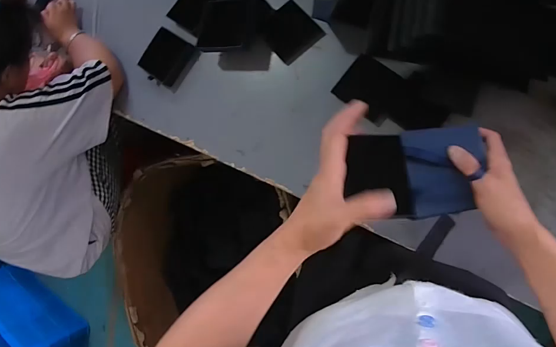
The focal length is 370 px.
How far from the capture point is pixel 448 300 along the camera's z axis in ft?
0.99

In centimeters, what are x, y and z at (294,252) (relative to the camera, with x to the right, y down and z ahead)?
(1.5, 7.3, 33.6)

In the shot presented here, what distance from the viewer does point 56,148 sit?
633 millimetres

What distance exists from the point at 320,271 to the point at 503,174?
287 mm

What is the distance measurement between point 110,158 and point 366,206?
823 millimetres

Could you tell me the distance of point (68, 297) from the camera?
63.31 inches

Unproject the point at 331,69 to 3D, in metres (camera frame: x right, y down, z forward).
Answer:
(0.080, -0.168, 0.569)

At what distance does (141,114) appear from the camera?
0.68 m

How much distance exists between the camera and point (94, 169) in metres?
0.86

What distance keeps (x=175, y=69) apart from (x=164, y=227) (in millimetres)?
660

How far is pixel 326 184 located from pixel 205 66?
410mm

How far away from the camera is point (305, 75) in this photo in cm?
58.3

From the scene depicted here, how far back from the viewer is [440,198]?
1.113 ft

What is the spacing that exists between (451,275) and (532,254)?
0.684 feet

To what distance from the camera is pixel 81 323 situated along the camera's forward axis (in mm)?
1580

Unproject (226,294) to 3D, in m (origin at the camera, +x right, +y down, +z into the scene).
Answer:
(-0.052, 0.112, 0.335)

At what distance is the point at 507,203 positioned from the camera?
0.978 ft
